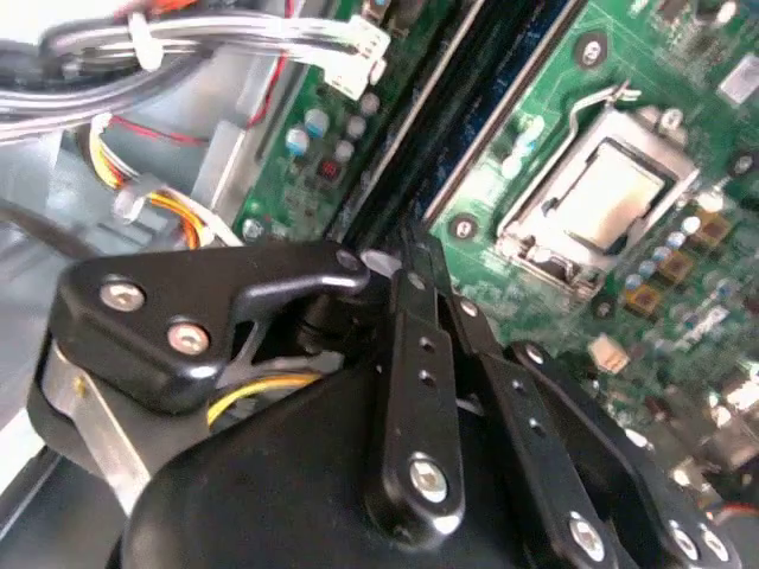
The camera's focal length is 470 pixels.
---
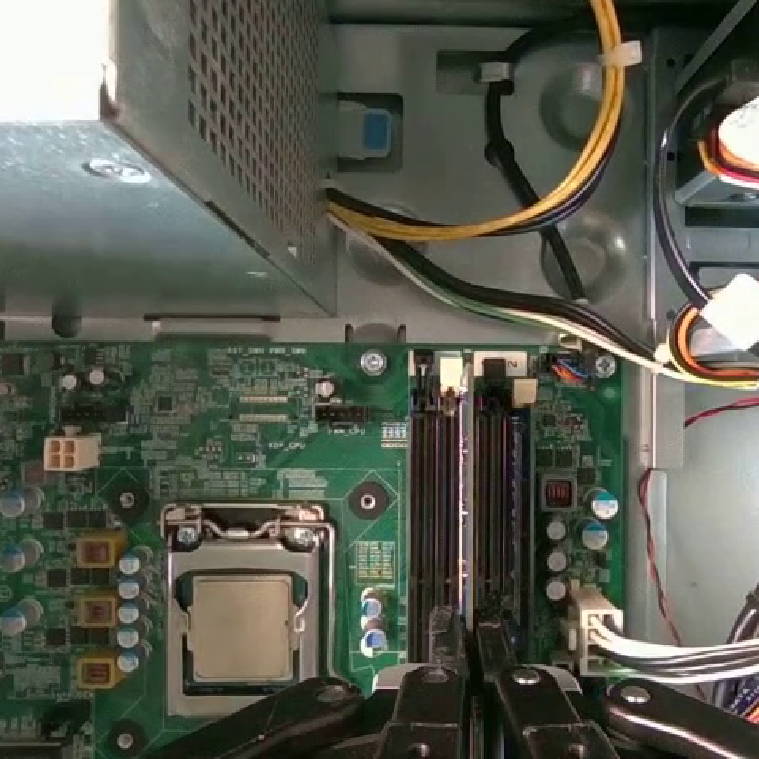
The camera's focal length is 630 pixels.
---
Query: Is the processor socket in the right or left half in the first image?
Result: right
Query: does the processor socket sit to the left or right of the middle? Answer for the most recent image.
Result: left
